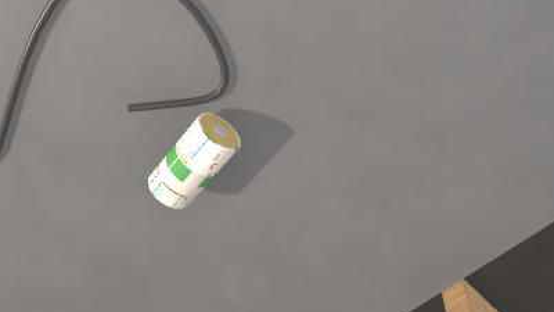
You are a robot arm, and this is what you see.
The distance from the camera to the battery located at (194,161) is 363 millimeters.
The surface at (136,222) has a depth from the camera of 433 millimeters.
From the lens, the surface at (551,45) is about 332 millimeters away.
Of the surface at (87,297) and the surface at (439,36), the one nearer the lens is the surface at (439,36).
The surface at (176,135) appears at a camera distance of 393 millimeters.
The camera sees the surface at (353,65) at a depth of 353 millimeters.
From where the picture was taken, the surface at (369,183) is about 395 millimeters away.
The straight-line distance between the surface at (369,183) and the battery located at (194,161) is 123 millimeters.
